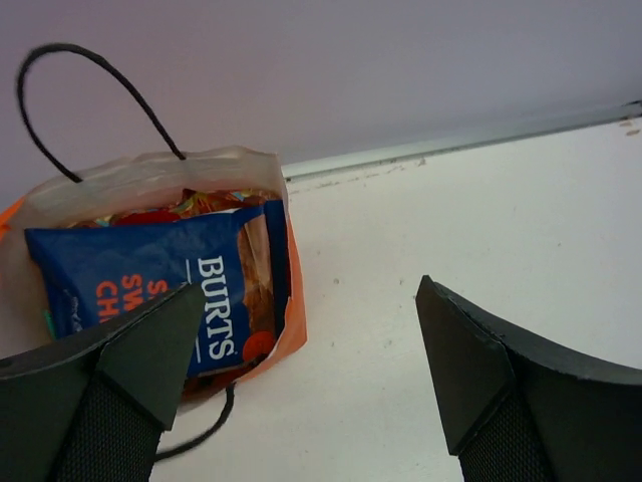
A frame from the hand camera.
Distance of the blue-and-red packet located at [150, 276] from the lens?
Approx. 28.0 cm

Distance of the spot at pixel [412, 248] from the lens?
Approx. 55.8 cm

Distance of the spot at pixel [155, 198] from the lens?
Approx. 29.8 cm

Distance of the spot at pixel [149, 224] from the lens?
Approx. 29.0 cm

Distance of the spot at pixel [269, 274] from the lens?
Approx. 30.8 cm

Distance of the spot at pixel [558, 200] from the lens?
Approx. 61.3 cm

